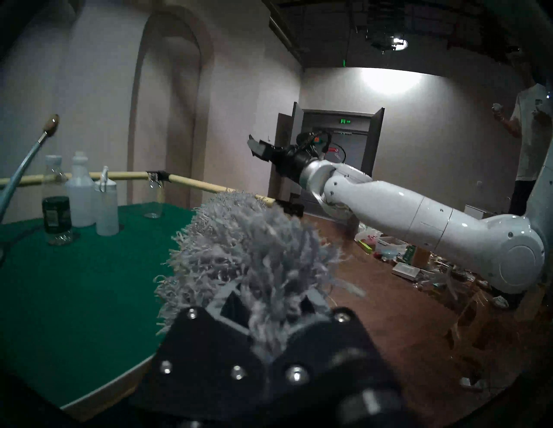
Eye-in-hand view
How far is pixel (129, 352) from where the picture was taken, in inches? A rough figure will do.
That's 8 inches.
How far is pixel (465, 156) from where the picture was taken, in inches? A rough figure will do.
That's 119 inches.
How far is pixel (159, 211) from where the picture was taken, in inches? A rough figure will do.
That's 25 inches.
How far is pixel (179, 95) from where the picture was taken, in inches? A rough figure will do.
That's 73 inches.
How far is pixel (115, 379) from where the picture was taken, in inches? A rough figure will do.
That's 6 inches.
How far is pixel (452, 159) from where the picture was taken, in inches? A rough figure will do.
That's 124 inches.
